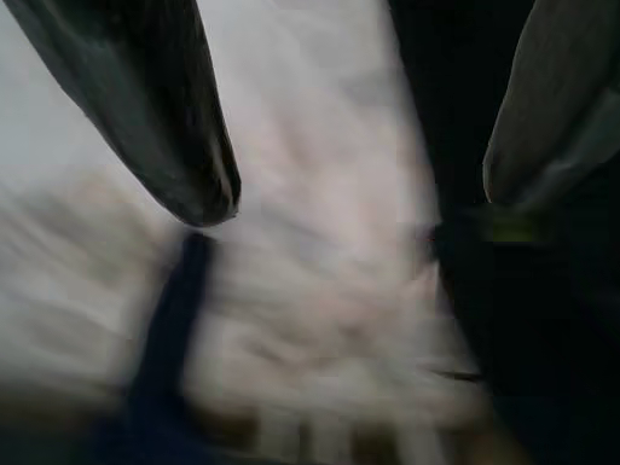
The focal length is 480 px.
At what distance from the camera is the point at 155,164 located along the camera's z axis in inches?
2.86

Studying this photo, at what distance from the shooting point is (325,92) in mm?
835

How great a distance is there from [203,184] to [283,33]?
0.772 metres

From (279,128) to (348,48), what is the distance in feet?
0.614

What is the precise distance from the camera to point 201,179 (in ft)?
0.264

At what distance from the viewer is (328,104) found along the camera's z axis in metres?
0.849

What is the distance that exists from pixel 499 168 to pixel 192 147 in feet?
0.190

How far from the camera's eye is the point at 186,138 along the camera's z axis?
2.75 inches

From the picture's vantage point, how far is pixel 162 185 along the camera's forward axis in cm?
7.9

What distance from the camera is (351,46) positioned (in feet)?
2.596

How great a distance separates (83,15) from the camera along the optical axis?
0.215 ft

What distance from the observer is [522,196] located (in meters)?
0.090

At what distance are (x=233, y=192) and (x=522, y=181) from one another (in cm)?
5.5

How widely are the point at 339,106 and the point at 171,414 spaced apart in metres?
0.621

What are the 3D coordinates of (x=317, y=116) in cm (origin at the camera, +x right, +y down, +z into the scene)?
(1.4, -20.8, 86.3)

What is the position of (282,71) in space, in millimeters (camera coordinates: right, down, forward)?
(-46, -273, 818)

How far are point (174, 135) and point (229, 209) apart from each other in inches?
1.20

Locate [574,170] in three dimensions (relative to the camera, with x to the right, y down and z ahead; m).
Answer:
(0.043, -0.010, 0.076)
